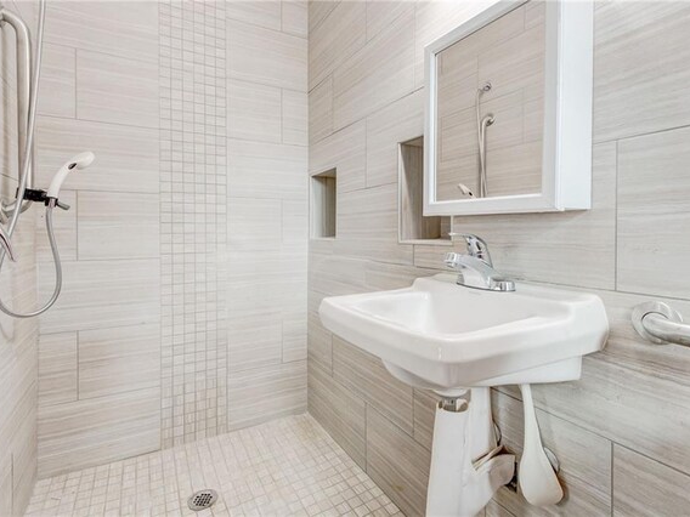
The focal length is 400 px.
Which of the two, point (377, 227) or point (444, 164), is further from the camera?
point (377, 227)

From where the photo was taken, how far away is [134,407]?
6.23ft

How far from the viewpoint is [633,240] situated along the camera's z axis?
31.1 inches

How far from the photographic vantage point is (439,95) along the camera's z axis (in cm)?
121

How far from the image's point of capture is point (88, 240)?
69.9 inches

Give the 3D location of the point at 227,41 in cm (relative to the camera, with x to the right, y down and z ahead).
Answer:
(-60, -111, 204)

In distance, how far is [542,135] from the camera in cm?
90

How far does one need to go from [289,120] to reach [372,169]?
0.79m

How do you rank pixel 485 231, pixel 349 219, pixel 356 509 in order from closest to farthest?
pixel 485 231, pixel 356 509, pixel 349 219

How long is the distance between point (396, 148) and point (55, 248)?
1282mm

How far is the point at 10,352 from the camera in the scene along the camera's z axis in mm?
1336

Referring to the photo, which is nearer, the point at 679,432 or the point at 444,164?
the point at 679,432

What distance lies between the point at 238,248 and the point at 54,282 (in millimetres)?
797

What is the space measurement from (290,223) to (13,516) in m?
1.59

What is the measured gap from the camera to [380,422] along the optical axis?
1623 mm

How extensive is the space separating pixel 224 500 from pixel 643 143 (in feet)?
5.87

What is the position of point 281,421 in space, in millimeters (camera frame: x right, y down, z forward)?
(-352, 904, 2202)

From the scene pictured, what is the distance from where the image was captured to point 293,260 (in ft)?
7.32

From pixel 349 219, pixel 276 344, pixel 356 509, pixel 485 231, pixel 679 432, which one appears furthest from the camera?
pixel 276 344

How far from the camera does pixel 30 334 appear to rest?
1.61 metres

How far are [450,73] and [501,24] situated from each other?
189 mm

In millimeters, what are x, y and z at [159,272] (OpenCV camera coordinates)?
(-888, 67, 1920)

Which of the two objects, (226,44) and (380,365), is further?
(226,44)
